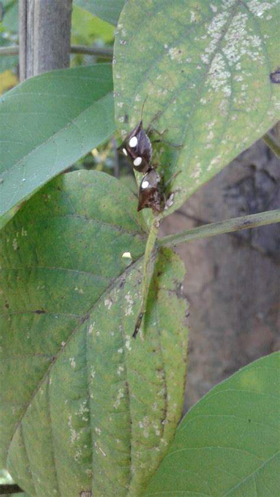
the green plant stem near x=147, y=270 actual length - 3 centimetres
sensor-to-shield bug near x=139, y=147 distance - 21 centimetres
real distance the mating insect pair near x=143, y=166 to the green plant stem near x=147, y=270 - 3 centimetres
